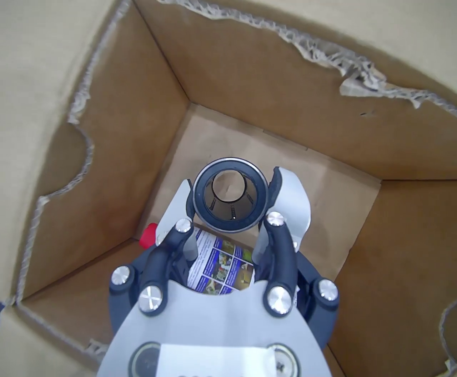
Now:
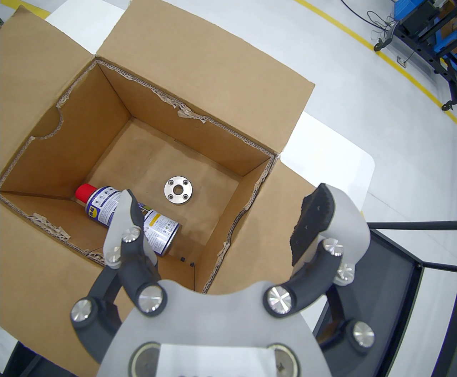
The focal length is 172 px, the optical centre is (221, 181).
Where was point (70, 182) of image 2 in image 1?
[130, 222]
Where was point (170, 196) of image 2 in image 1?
hidden
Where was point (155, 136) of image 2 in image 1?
[233, 129]
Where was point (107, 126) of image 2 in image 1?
[163, 129]
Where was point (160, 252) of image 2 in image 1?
hidden
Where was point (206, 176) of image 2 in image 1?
[323, 186]
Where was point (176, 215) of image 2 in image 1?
hidden
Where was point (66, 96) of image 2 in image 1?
[83, 94]
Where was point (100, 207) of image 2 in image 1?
hidden
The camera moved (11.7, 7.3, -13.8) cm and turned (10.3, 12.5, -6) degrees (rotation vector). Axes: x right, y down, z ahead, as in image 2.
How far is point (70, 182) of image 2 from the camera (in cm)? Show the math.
Same point in image 1: (130, 222)
Lens distortion: small
Corrected for the turn = (130, 222) rotated by (-10.3, -12.5, 6) degrees = (59, 252)
Shift in y = 252 − 182 = 70 px
Pixels from centre = 252 − 181 = 71 px
Depth = (focal length × move down − pixels from centre × move ahead) ÷ shift = (172 × 7.3 − 71 × (-13.8)) ÷ 70 = (1255.6 − (-979.8)) ÷ 70 = 2235.4 ÷ 70 = 31.9 cm
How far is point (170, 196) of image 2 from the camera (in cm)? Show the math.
Same point in image 1: hidden, so can't triangulate
Depth by eye ≈ 35.5 cm
